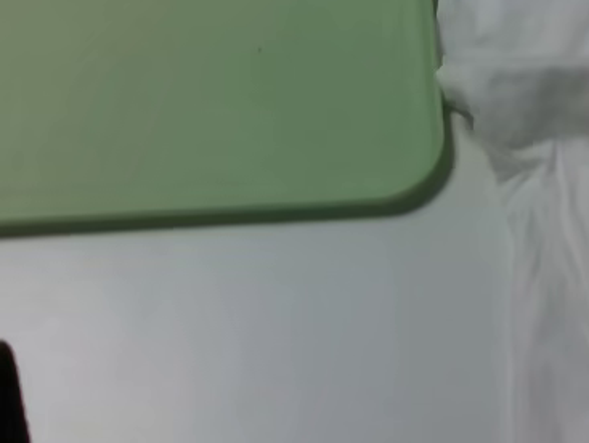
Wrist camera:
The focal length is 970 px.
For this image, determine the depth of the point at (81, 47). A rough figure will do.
47 cm from the camera.
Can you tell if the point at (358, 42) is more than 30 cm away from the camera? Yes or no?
Yes
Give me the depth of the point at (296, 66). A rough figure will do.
Maybe 46 cm.
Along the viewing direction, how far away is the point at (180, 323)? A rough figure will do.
Looks like 42 cm.
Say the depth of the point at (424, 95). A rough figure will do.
45 cm from the camera.
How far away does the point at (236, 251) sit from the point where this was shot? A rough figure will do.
The point at (236, 251) sits about 43 cm away.
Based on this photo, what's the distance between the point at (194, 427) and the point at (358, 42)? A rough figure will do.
Roughly 19 cm in a straight line.
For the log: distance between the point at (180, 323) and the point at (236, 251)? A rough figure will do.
4 cm or so.
